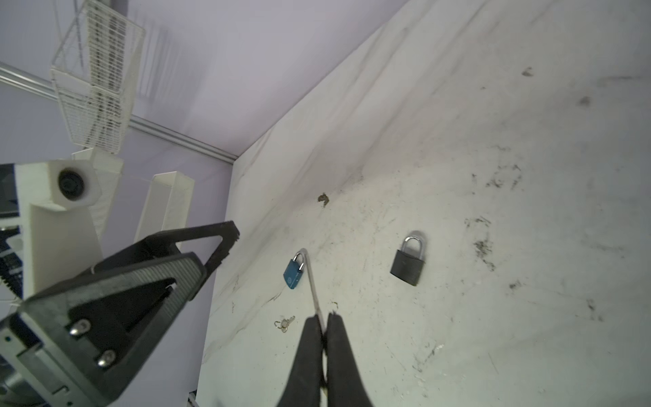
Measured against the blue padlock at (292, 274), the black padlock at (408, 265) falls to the right in the image.
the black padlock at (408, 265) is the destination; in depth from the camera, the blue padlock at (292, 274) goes closer
